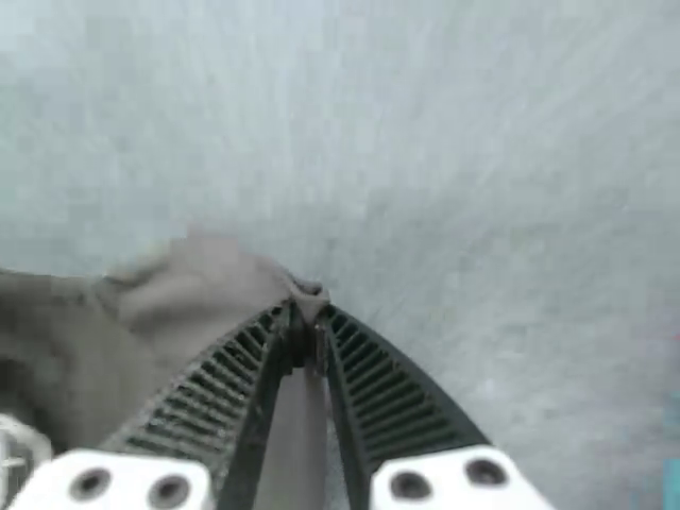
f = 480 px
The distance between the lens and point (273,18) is 0.22 meters.
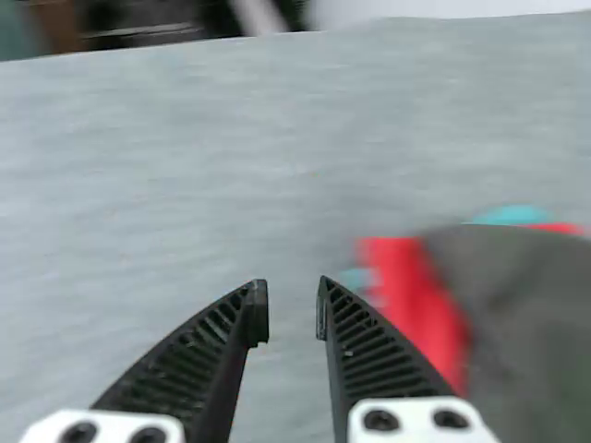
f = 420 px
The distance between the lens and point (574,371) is 0.26 meters.
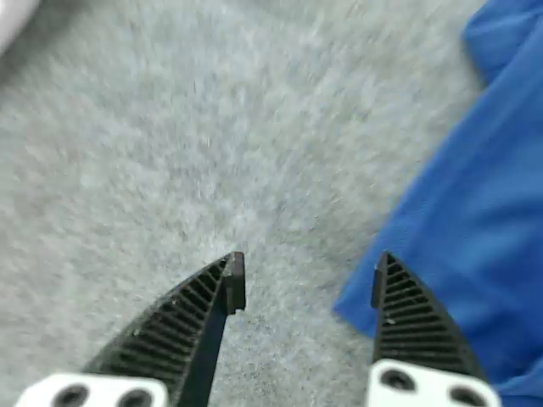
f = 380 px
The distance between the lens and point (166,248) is 0.19 meters.
